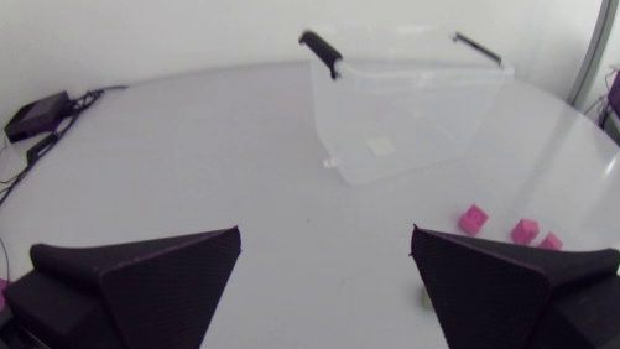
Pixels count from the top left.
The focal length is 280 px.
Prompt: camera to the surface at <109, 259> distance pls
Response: approx. 0.048 m

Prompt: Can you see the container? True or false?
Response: true

